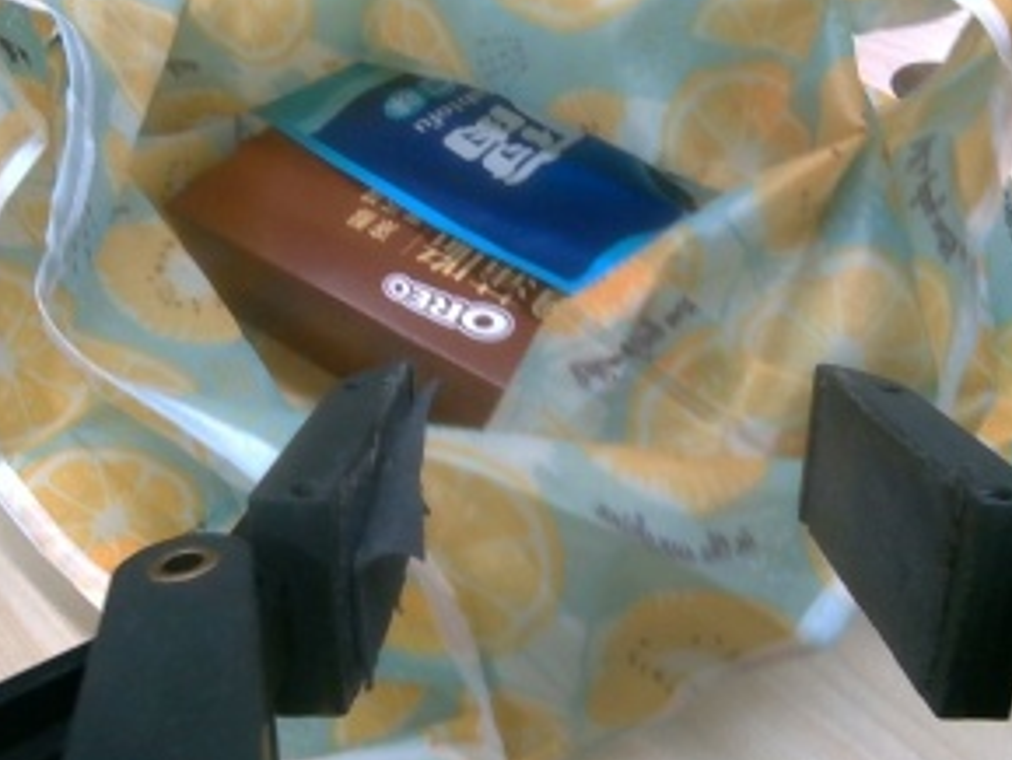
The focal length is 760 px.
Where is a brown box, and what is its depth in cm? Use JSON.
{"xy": [344, 285], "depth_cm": 22.0}
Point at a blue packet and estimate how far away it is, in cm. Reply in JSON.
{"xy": [502, 162], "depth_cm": 24.3}
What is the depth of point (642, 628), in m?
0.147
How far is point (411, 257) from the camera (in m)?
0.224
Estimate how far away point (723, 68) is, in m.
0.186
